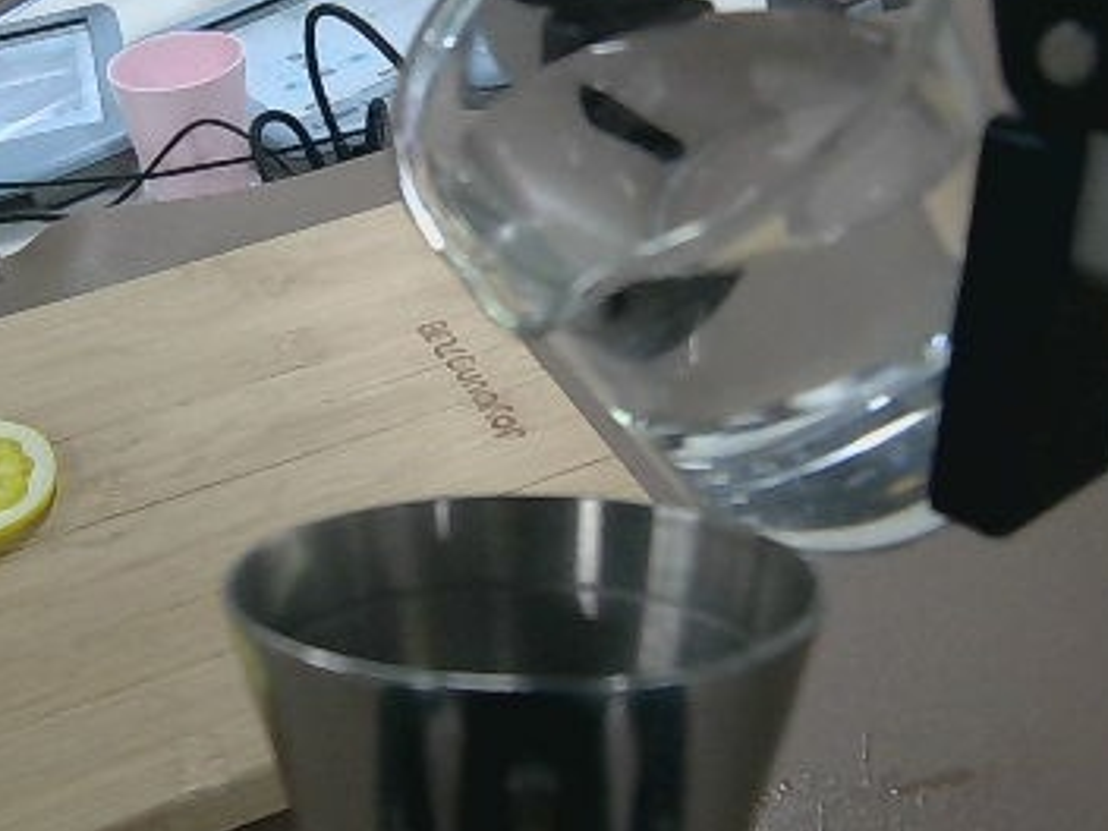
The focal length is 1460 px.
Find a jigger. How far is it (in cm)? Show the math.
Position in the image: (527, 697)
Edges: (284, 779), (766, 779)
Size in pixels = 766 - 284 = 482 px
Physical size ≈ 3.5 cm
Depth = focal length · physical size / size in pixels = 1460 · 3.5 / 482 = 10.6 cm
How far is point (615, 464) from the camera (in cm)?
43.2
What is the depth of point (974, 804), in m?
0.343
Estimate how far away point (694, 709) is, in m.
0.100
